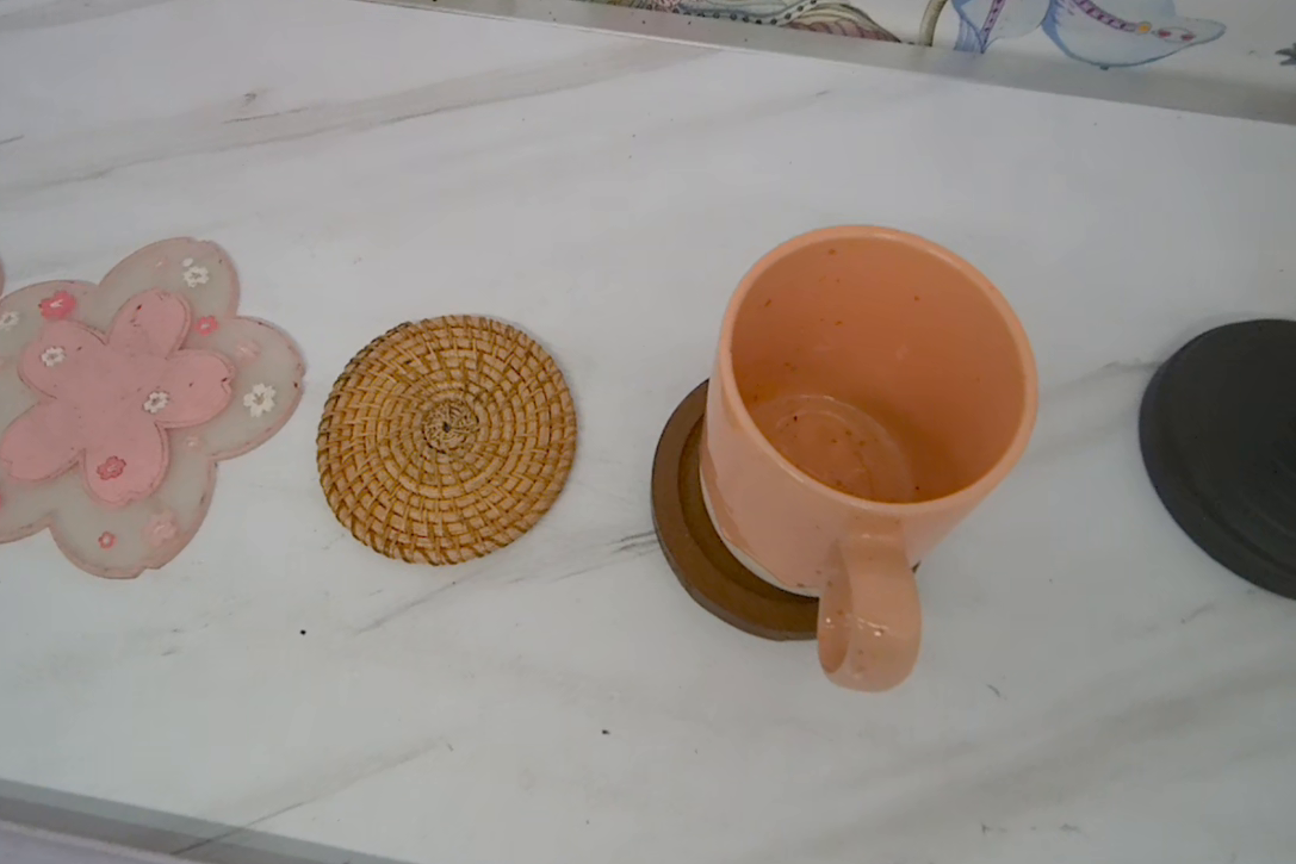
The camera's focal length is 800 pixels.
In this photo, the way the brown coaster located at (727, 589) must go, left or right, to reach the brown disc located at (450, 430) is left.
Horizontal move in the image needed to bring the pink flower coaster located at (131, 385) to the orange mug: right.
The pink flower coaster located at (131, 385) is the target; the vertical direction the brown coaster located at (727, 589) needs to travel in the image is up.
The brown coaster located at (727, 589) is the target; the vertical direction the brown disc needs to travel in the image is down.
